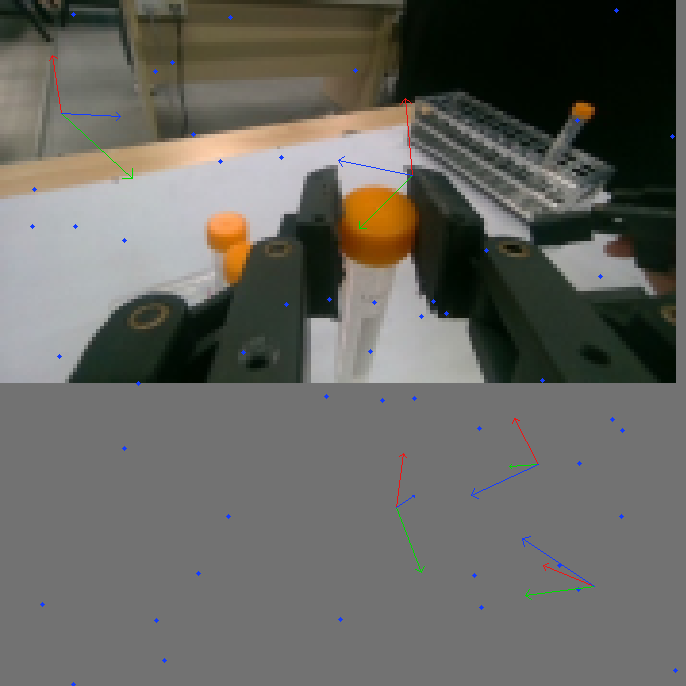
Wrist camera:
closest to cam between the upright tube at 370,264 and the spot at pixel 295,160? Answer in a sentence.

Between the upright tube at 370,264 and the spot at pixel 295,160, the one more in the foreground is the upright tube at 370,264.

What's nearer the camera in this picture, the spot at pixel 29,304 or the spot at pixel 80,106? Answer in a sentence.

The spot at pixel 29,304 and the spot at pixel 80,106 differ in depth, and the closer of them is the spot at pixel 29,304.

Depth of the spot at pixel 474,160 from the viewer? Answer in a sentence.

The spot at pixel 474,160 lies at roughly 19.4 inches from the camera.

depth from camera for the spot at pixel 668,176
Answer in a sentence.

In this image, the depth of the spot at pixel 668,176 is roughly 30.7 inches.

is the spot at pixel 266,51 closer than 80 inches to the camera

Yes.

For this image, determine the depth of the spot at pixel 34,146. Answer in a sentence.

The z-distance from the camera to the spot at pixel 34,146 is 60.1 inches.

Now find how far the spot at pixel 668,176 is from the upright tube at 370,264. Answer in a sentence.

The upright tube at 370,264 and the spot at pixel 668,176 sit about 39.7 inches from each other.

